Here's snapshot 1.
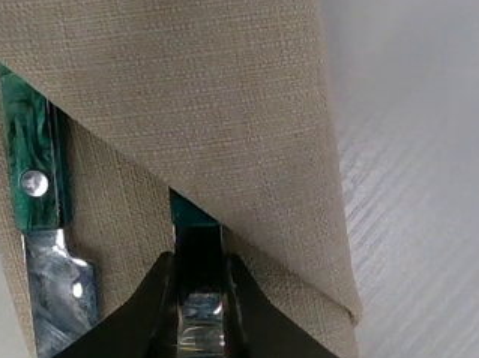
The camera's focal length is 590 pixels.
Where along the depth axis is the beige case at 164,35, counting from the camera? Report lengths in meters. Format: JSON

{"answer_m": 0.120}

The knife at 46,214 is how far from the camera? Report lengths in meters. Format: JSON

{"answer_m": 0.133}

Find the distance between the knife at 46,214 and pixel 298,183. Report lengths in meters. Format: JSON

{"answer_m": 0.058}

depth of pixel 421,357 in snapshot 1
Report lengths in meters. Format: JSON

{"answer_m": 0.169}

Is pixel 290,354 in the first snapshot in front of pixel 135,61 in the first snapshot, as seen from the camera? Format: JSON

{"answer": true}

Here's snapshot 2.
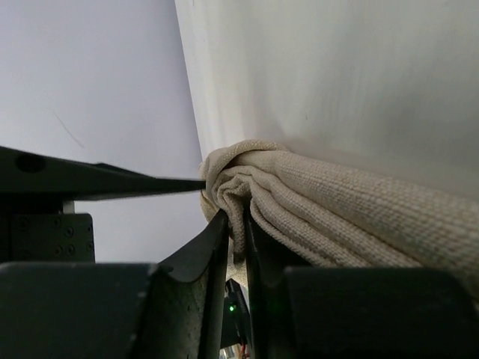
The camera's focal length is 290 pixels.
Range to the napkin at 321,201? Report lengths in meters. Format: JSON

{"answer_m": 0.081}

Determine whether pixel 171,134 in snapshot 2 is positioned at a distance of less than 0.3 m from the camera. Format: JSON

{"answer": false}

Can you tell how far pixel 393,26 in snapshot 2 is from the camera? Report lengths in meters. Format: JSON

{"answer_m": 0.052}

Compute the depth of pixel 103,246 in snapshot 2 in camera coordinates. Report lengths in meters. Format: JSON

{"answer_m": 0.665}

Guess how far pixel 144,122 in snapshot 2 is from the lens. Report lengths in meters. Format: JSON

{"answer_m": 0.539}

